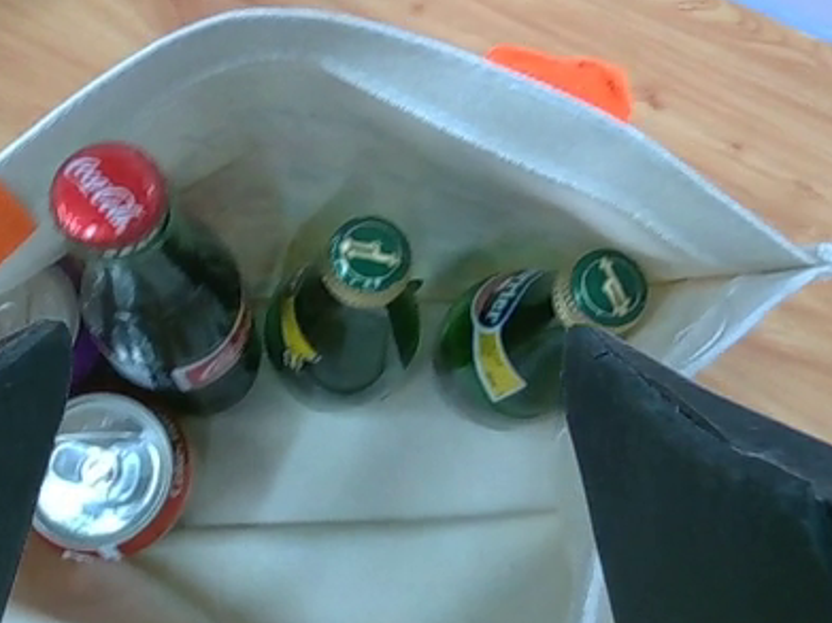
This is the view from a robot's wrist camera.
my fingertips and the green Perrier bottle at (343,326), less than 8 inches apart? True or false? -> True.
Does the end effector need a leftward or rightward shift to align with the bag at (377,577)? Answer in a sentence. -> Pretty sure it's right.
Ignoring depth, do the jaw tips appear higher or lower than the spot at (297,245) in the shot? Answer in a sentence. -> In the shot, the jaw tips appear lower than the spot at (297,245).
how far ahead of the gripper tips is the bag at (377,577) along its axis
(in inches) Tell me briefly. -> Around 2.1 inches forward.
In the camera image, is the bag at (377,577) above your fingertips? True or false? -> False.
